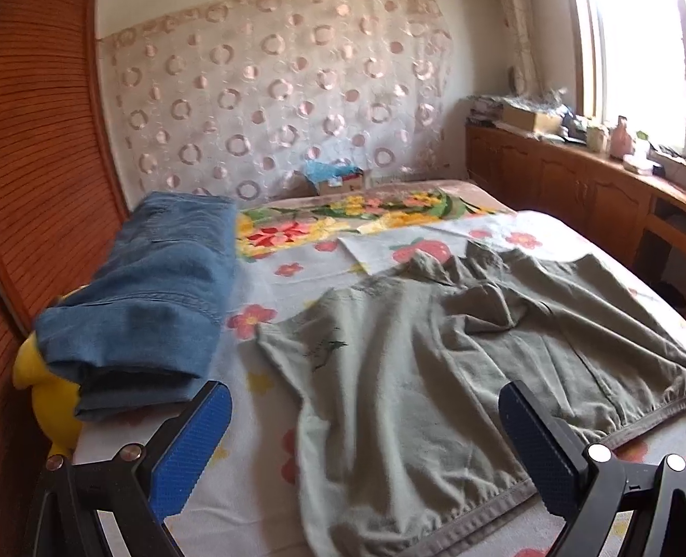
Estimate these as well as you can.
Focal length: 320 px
Q1. If I'm looking through this camera, how far away is the point at (335, 37), in m? Round it.
A1. 1.5 m

Q2. Which has the larger depth value, the flowered bed sheet near (268, 519) or the point at (285, 203)?
A2. The point at (285, 203)

Q3. The point at (250, 219) — depth, in m? Round it.
A3. 1.3 m

Q4. I want the depth gap: how far behind the point at (438, 399) is the point at (139, 91), in m? Round it.
A4. 1.2 m

Q5. the depth at the point at (242, 206), in m? Round it.
A5. 1.9 m

Q6. Determine whether the point at (299, 543) is located at a distance greater than 0.34 m from the camera.
A6. No

Q7. Not the pixel distance, the real one: how far is the point at (242, 206) from the flowered bed sheet near (268, 519), in m? Round it.
A7. 2.0 m

Q8. Between the point at (299, 543) and the point at (285, 203), how far is it, in m? Round it.
A8. 1.3 m

